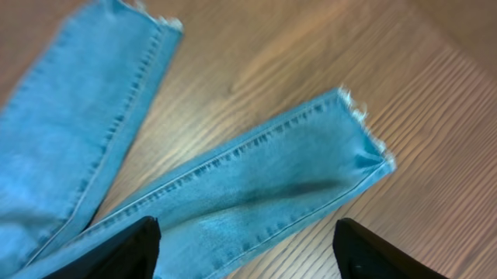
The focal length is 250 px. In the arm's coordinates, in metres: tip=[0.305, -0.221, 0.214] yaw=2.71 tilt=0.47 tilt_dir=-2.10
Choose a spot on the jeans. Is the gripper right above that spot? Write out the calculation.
Jeans: pixel (258, 188)
Spot straight below the gripper: (238, 173)
Error right in the image ≈ 0.026 m
Error up in the image ≈ -0.019 m
Image right, in the arm's axes = (cos(yaw), sin(yaw)) = (cos(2.71), sin(2.71)) = (-0.908, 0.418)
Image up, in the arm's axes = (-sin(yaw), cos(yaw)) = (-0.418, -0.908)
Move = error right × image right + error up × image up = 0.026 × (-0.908, 0.418) + (-0.019) × (-0.418, -0.908) = (-0.016, 0.028) m
New position = tip + move = (0.305, -0.221) + (-0.016, 0.028) = (0.289, -0.193) m
Length of the move = √((-0.016)² + 0.028²) = 0.032 m
Lined up (within 0.02 m)? 0.032 ≥ 0.02, so no
